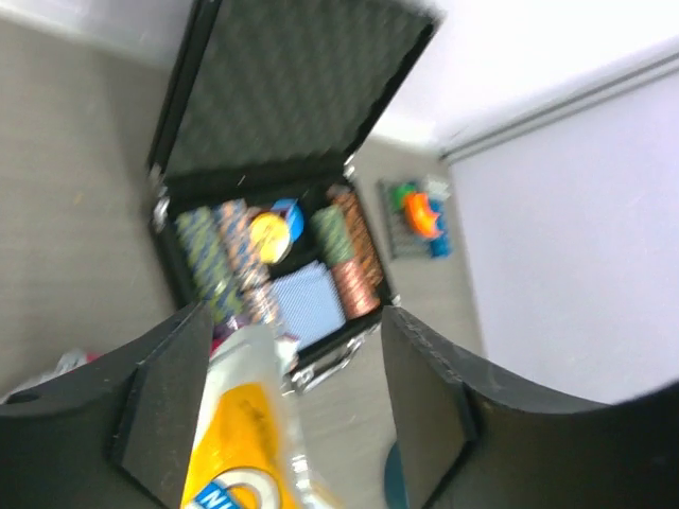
Looking at pixel x=298, y=127 and pixel x=472, y=220, what sits nearer the lens is pixel x=298, y=127.
The camera depth at pixel x=10, y=322 is 0.33 m.
The range from the camera to pixel x=537, y=235 is 0.83 m.
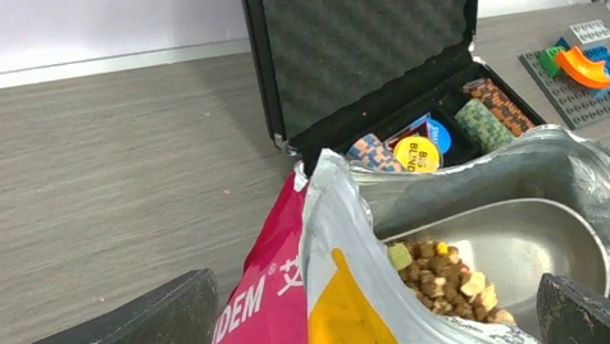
Looking at pixel x=538, y=110 and pixel x=154, y=331, what sits nearer the lens is pixel x=154, y=331.
The camera depth at pixel x=180, y=210 is 0.52 m.
The range from the camera to pixel x=312, y=322 is 0.26 m.
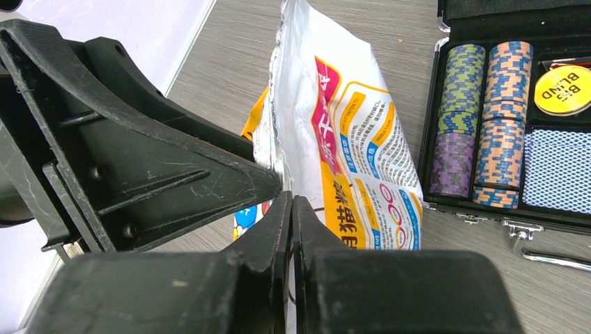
Looking at pixel x=182, y=213 and pixel x=495, y=230, what sits nearer the lens is pixel x=182, y=213.
The camera depth at pixel x=505, y=108 is 0.31 m.
The range from the camera to pixel x=426, y=194 is 0.33 m.
